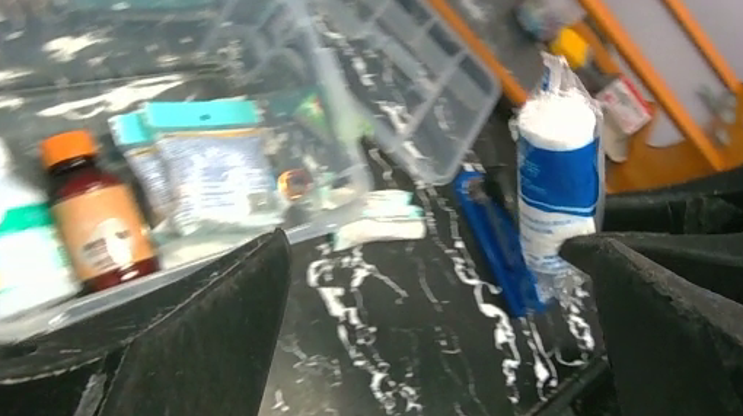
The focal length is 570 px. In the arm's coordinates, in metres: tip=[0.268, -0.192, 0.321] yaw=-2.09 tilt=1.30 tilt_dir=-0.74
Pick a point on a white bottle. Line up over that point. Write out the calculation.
White bottle: at (29, 266)
Where the gripper would land: (159, 329)
Error right in the image ≈ -0.079 m
Error up in the image ≈ 0.024 m
Image right, in the arm's axes = (cos(yaw), sin(yaw)) = (cos(-2.09), sin(-2.09)) = (-0.496, -0.868)
Image up, in the arm's axes = (-sin(yaw), cos(yaw)) = (0.868, -0.496)
Move = error right · image right + error up · image up = -0.079 · (-0.496, -0.868) + 0.024 · (0.868, -0.496) = (0.060, 0.057) m
Target = tip + move = (0.268, -0.192) + (0.060, 0.057) = (0.328, -0.135) m
Distance to move = √(0.060² + 0.057²) = 0.083 m
Lined up before moving (within 0.02 m)? 0.083 ≥ 0.02, so no
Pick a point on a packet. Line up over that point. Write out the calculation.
Packet: at (209, 141)
Where the gripper would land: (159, 329)
Error right in the image ≈ 0.002 m
Error up in the image ≈ 0.120 m
Image right, in the arm's axes = (cos(yaw), sin(yaw)) = (cos(-2.09), sin(-2.09)) = (-0.496, -0.868)
Image up, in the arm's axes = (-sin(yaw), cos(yaw)) = (0.868, -0.496)
Move = error right · image right + error up · image up = 0.002 · (-0.496, -0.868) + 0.120 · (0.868, -0.496) = (0.103, -0.061) m
Target = tip + move = (0.268, -0.192) + (0.103, -0.061) = (0.371, -0.253) m
Distance to move = √(0.103² + (-0.061)²) = 0.120 m
Lined up before moving (within 0.02 m)? 0.120 ≥ 0.02, so no
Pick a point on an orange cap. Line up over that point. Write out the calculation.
Orange cap: at (75, 143)
Where the gripper would land: (159, 329)
Error right in the image ≈ -0.073 m
Error up in the image ≈ 0.101 m
Image right, in the arm's axes = (cos(yaw), sin(yaw)) = (cos(-2.09), sin(-2.09)) = (-0.496, -0.868)
Image up, in the arm's axes = (-sin(yaw), cos(yaw)) = (0.868, -0.496)
Move = error right · image right + error up · image up = -0.073 · (-0.496, -0.868) + 0.101 · (0.868, -0.496) = (0.124, 0.013) m
Target = tip + move = (0.268, -0.192) + (0.124, 0.013) = (0.392, -0.179) m
Distance to move = √(0.124² + 0.013²) = 0.125 m
Lined up before moving (within 0.02 m)? 0.125 ≥ 0.02, so no
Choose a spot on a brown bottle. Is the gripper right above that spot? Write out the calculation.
Brown bottle: at (104, 230)
Where the gripper would land: (159, 329)
Error right in the image ≈ -0.048 m
Error up in the image ≈ 0.050 m
Image right, in the arm's axes = (cos(yaw), sin(yaw)) = (cos(-2.09), sin(-2.09)) = (-0.496, -0.868)
Image up, in the arm's axes = (-sin(yaw), cos(yaw)) = (0.868, -0.496)
Move = error right · image right + error up · image up = -0.048 · (-0.496, -0.868) + 0.050 · (0.868, -0.496) = (0.067, 0.017) m
Target = tip + move = (0.268, -0.192) + (0.067, 0.017) = (0.335, -0.175) m
Distance to move = √(0.067² + 0.017²) = 0.069 m
Lined up (within 0.02 m)? 0.069 ≥ 0.02, so no
